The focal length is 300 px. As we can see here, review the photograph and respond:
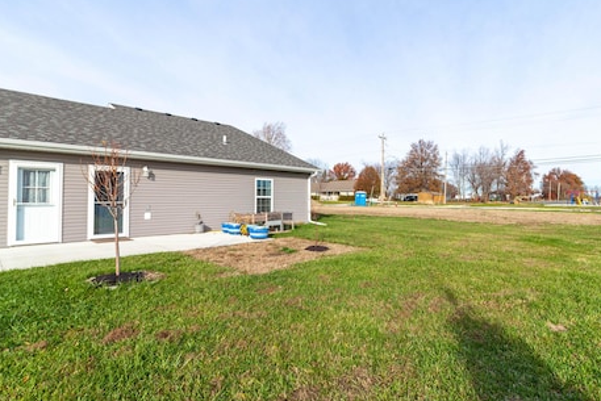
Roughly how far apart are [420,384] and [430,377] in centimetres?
16

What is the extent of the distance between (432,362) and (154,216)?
411 inches

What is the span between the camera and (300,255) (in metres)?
7.96

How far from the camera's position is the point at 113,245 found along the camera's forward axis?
9.27m

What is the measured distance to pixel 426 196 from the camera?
177 feet

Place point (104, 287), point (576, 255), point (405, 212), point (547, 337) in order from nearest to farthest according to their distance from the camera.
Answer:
point (547, 337) < point (104, 287) < point (576, 255) < point (405, 212)

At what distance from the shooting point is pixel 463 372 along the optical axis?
278cm

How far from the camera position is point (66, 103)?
12.2 metres

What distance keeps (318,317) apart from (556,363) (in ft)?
8.54

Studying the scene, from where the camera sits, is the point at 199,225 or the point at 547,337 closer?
the point at 547,337

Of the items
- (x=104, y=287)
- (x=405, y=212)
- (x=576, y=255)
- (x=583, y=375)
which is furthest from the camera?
(x=405, y=212)

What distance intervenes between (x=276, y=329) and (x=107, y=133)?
10288 mm

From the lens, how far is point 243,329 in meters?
3.80

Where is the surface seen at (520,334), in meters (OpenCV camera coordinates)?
(2.66, 1.61, 3.49)

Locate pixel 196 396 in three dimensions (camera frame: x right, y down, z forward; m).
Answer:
(-0.83, 1.60, 2.61)

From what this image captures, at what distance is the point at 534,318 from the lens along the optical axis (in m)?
3.91

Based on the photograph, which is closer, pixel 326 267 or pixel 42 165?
pixel 326 267

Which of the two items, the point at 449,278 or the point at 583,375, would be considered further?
the point at 449,278

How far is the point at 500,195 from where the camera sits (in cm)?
5615

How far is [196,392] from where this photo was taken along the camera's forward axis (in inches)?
105

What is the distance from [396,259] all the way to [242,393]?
5.60 m

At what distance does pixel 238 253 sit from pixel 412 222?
477 inches

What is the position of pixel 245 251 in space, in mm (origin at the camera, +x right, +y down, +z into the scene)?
(-1451, 1403, 8524)
